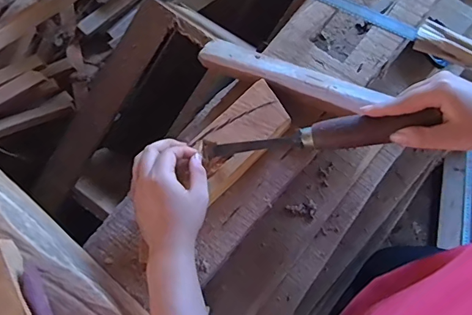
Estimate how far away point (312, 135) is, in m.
0.44
